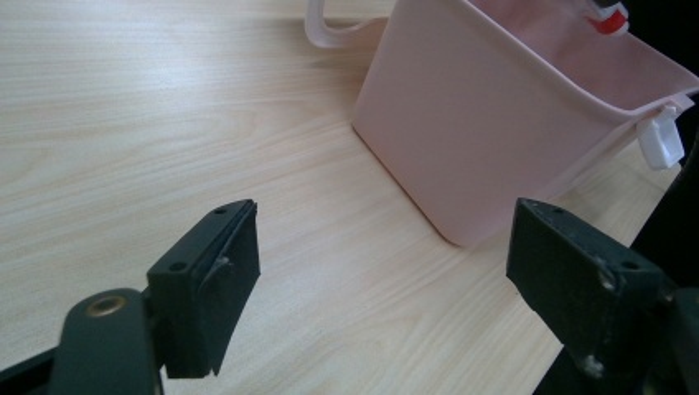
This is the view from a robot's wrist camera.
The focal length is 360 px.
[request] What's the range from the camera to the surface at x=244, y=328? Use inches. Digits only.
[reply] 7
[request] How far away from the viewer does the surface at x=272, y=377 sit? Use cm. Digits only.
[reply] 16
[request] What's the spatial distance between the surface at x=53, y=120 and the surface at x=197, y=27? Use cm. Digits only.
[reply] 15
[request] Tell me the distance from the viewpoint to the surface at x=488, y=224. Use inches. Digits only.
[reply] 9
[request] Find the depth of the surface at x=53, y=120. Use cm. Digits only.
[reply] 20
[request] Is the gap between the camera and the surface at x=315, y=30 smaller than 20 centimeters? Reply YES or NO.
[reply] NO
